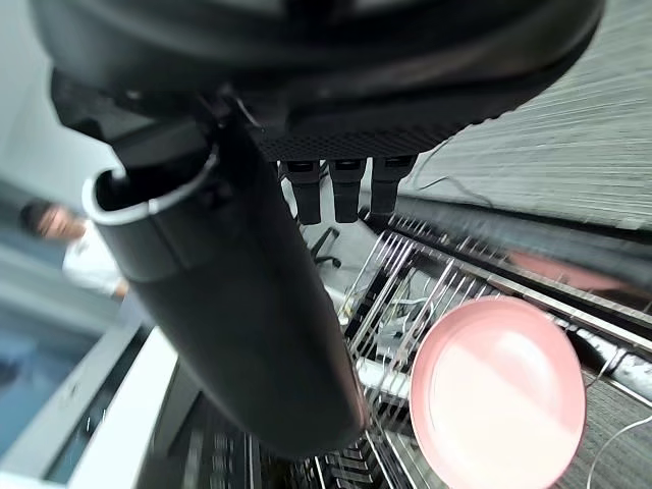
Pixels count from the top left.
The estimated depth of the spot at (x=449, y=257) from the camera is 17.0 in.
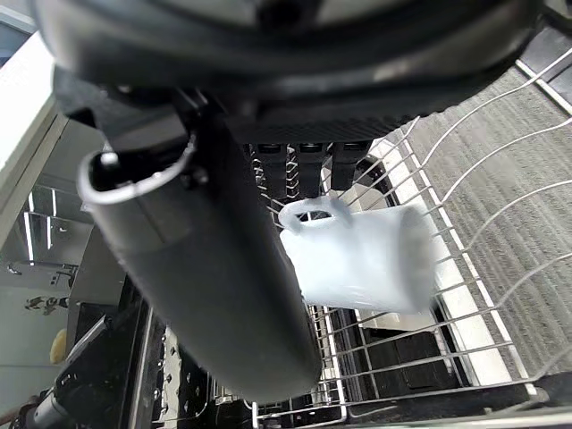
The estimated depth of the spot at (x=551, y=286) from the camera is 18.6 in.
